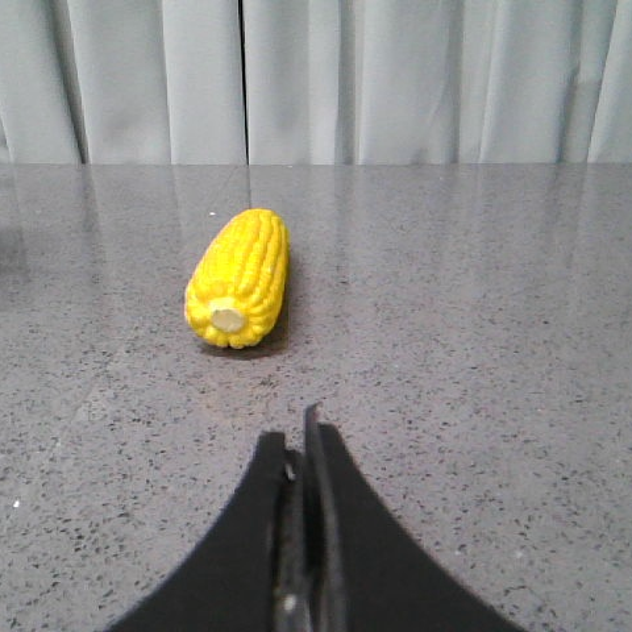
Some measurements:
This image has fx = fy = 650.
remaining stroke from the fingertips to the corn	214 mm
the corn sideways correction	Left: 30 mm
